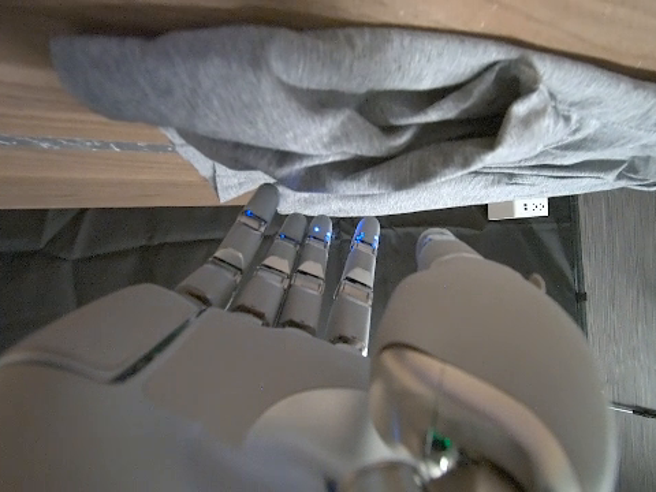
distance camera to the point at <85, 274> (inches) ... 15.8
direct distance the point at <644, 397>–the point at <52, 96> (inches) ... 86.3
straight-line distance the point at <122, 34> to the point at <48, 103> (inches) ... 2.6
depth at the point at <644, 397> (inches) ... 56.4
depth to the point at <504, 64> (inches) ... 5.0
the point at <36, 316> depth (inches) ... 14.8
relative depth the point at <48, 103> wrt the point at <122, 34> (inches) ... 1.4
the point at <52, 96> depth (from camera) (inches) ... 5.1
